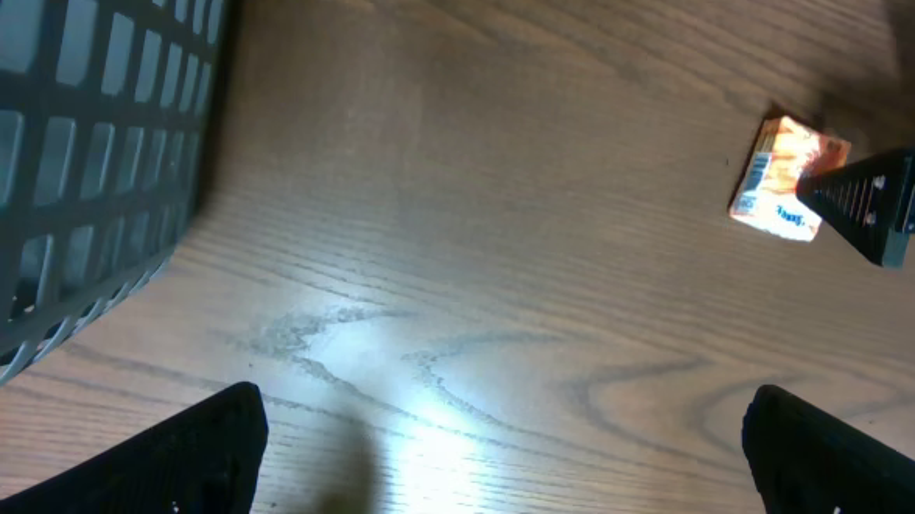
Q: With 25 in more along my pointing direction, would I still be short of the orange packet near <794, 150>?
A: no
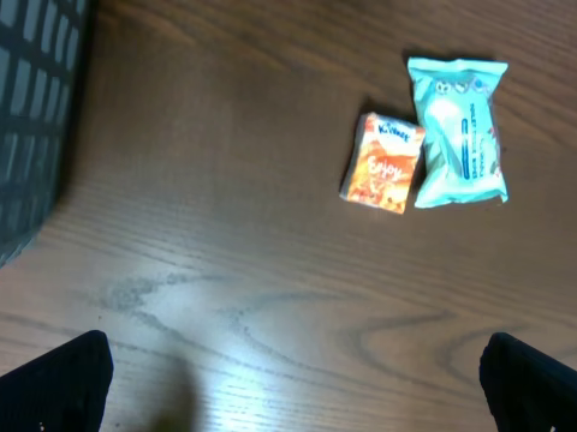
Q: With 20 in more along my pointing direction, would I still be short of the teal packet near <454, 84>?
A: no
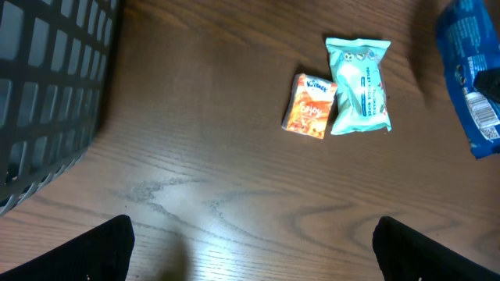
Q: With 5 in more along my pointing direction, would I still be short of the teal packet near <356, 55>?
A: yes
